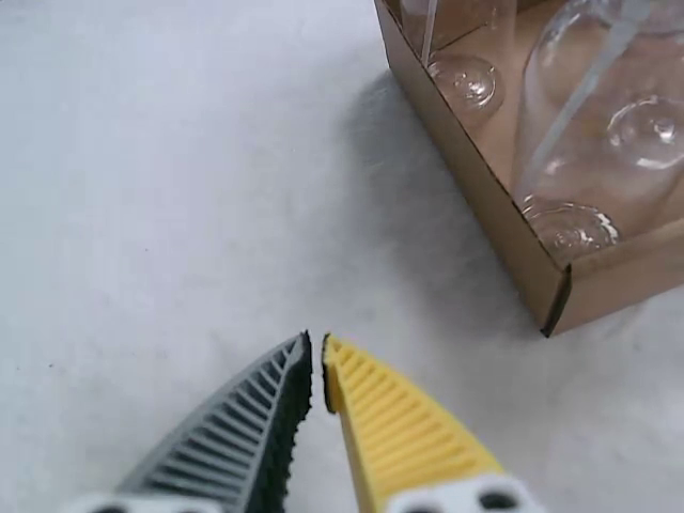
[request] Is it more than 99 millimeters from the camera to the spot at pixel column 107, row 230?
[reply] yes
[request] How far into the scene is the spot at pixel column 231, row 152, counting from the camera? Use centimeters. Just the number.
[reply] 24.0
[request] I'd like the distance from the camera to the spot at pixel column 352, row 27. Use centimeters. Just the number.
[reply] 26.2
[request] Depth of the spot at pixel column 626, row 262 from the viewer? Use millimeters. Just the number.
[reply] 129
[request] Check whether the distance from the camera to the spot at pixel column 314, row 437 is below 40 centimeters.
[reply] yes
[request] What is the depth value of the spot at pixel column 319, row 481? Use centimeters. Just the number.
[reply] 16.9
